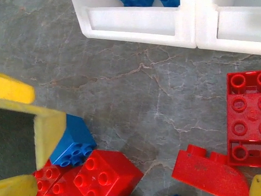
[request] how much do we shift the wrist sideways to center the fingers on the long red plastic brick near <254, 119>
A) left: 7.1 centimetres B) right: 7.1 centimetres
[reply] B
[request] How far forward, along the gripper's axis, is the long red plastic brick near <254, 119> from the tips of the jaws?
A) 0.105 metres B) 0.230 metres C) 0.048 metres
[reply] C
